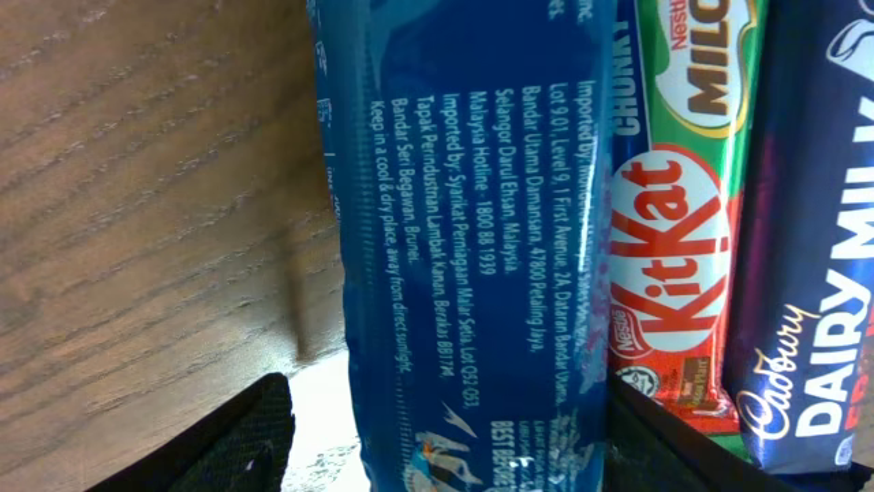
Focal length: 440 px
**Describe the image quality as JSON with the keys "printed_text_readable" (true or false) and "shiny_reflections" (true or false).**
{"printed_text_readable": true, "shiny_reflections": true}

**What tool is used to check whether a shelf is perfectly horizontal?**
A spirit level

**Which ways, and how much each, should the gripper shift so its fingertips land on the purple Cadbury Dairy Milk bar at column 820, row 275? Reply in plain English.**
0.077 m to the right, 0.029 m up and 0.006 m forward from the fingertips.

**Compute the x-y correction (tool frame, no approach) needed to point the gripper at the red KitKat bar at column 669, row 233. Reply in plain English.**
The offset is 0.044 m to the right and 0.039 m up.

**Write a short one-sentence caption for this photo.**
A gripper reaches around a blue snack packet lying beside chocolate bars on a wooden surface.

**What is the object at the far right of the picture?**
A Cadbury Dairy Milk bar

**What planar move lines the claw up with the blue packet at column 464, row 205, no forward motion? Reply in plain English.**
Slide 0.005 m to the right and 0.051 m up.

